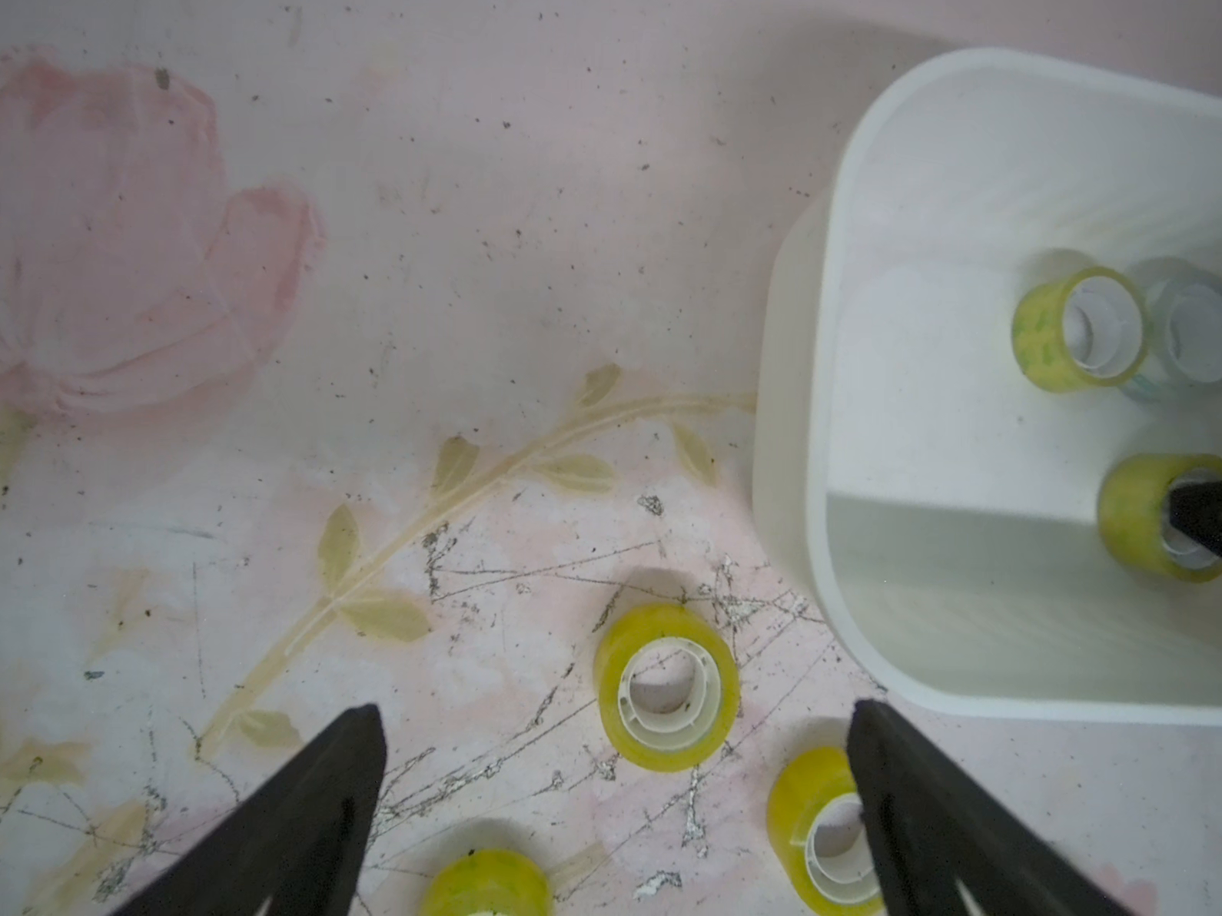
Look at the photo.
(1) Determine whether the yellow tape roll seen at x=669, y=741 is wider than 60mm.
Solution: no
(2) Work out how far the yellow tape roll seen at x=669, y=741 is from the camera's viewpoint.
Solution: Close to 175mm.
